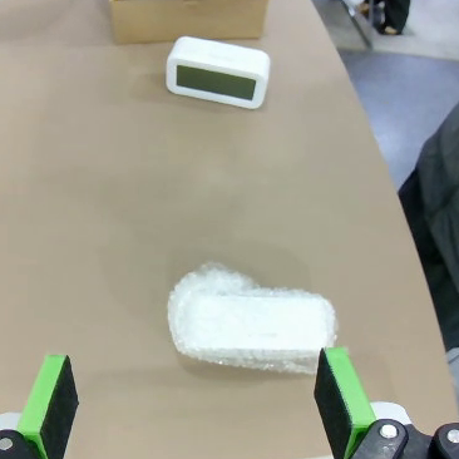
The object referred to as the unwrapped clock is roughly 0.135 m long.
